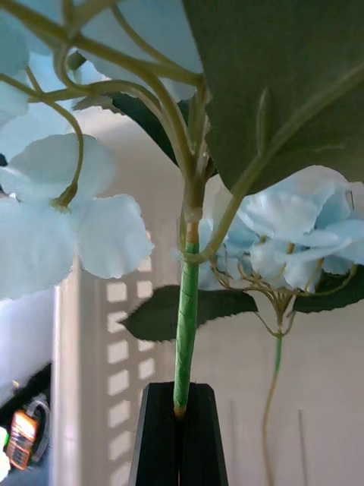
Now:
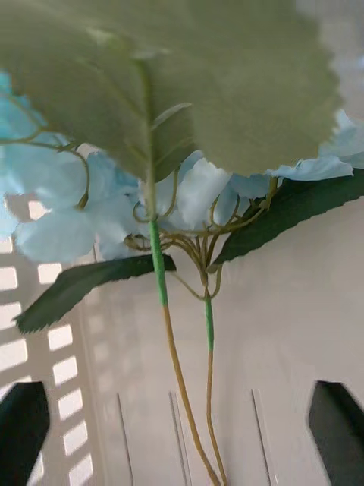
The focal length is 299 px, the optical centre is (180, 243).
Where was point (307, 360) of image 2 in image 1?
[351, 394]
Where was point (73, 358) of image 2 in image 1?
[152, 359]
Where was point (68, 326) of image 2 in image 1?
hidden
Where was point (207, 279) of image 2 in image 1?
[281, 322]
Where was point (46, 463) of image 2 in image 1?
[131, 439]
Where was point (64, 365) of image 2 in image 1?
[146, 365]
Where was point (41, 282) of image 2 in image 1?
[138, 295]
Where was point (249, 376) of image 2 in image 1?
[301, 398]
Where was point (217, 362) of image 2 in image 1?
[275, 383]
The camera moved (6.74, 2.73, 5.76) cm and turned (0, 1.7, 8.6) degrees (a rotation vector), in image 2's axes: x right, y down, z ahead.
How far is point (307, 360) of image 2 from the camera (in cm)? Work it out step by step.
Same point in image 1: (351, 394)
Lens distortion: small
Corrected for the turn = (351, 394) rotated by (0, -1.7, -8.6) degrees = (360, 365)
Disparity in x = 360 − 307 = 53 px
Pixels from centre = 360 − 180 = 180 px
Depth = (focal length × move right − pixels from centre × move ahead) / disparity = (299 × 6.74 − 180 × 5.76) / 53 = (2015.26 − 1036.8) / 53 = 978.46 / 53 = 18.5 cm
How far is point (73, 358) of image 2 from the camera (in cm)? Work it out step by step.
Same point in image 1: (152, 359)
Lens distortion: small
Corrected for the turn = (152, 359) rotated by (0, -1.7, -8.6) degrees = (161, 363)
Disparity in x = 161 − 73 = 88 px
Pixels from centre = 161 − 180 = -19 px
Depth = (focal length × move right − pixels from centre × move ahead) / disparity = (299 × 6.74 − (-19) × 5.76) / 88 = (2015.26 − (-109.44)) / 88 = 2124.7 / 88 = 24.1 cm
